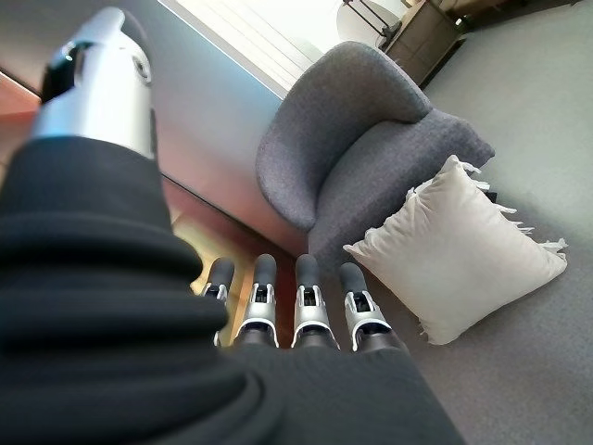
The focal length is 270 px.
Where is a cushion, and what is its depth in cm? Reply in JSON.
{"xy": [456, 261], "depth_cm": 70.2}
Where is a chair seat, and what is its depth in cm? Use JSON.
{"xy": [394, 171], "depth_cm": 83.7}
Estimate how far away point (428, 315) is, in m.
0.824
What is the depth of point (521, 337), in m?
0.668
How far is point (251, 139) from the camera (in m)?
1.527
